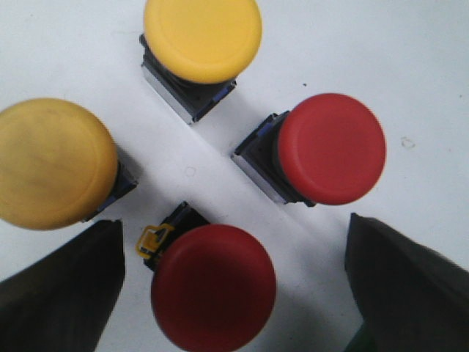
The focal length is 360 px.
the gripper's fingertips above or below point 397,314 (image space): above
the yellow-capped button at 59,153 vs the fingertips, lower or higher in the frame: higher
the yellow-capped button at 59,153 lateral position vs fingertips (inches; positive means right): -2
